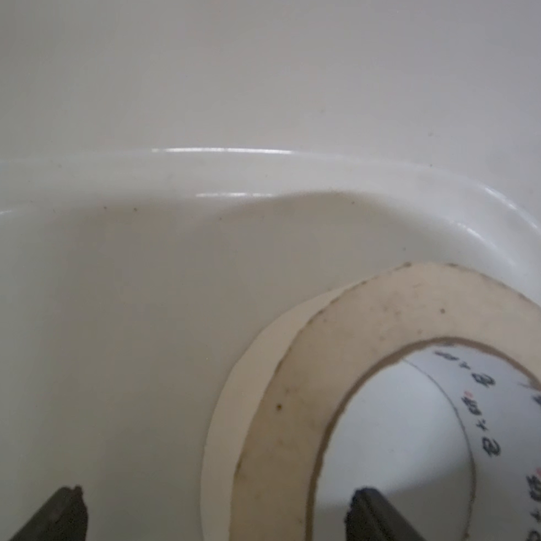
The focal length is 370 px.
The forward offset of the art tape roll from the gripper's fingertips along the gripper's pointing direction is 40 millimeters.
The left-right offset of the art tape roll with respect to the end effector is 69 millimeters right.
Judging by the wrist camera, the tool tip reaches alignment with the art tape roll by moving up.
